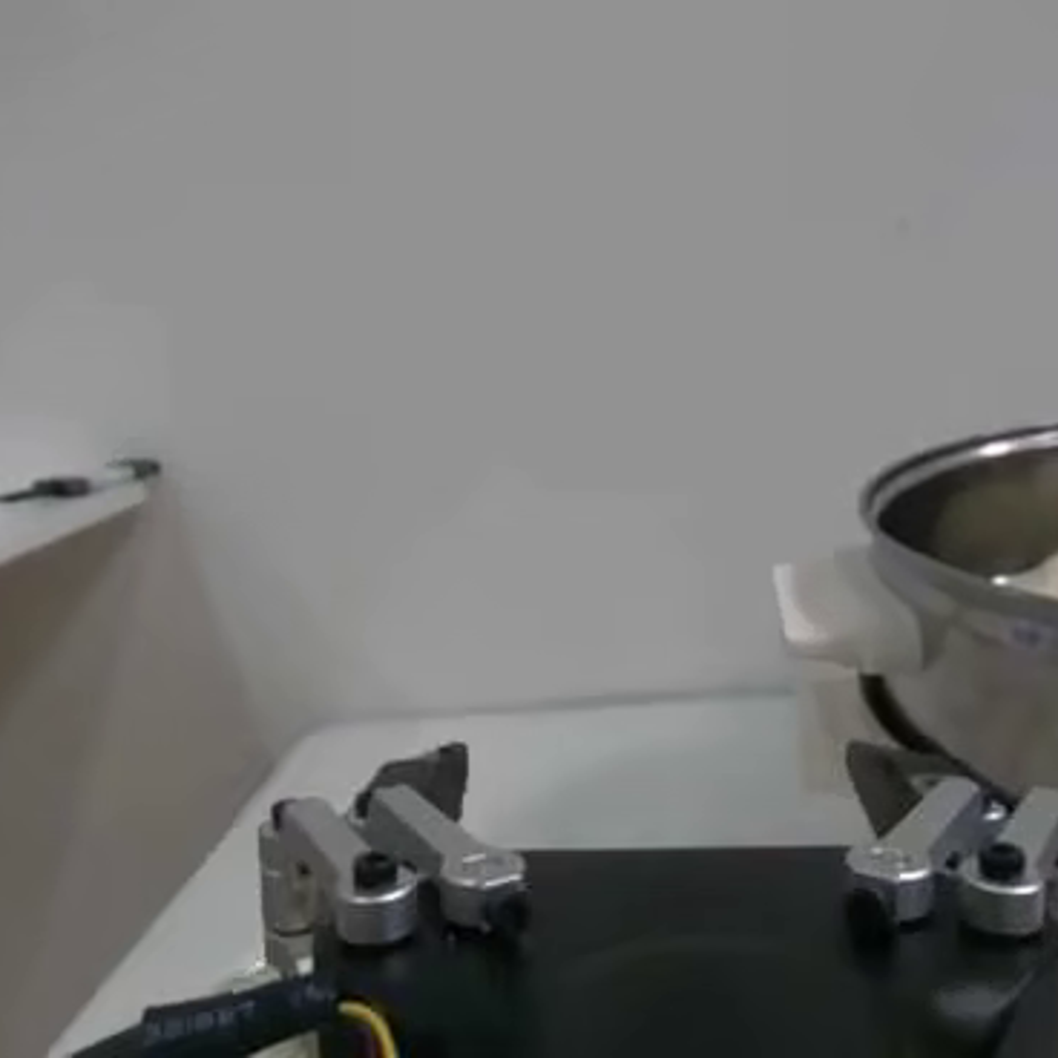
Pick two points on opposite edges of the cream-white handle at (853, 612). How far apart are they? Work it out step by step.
Real size ≈ 4.1 cm
Opposite edges: (784, 624), (903, 604)
Apparent size = √((903 − 784)² + (624 − 604)²) = 121 px
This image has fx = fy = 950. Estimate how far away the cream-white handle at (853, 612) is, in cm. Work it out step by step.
Distance = focal length × real size / apparent size = 950 × 4.1 / 121 = 32.2 cm
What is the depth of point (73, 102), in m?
0.65
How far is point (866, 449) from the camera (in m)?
0.65
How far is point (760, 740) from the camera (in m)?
0.64
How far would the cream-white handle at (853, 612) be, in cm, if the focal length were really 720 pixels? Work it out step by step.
Distance = focal length × real size / apparent size = 720 × 4.1 / 121 = 24.4 cm
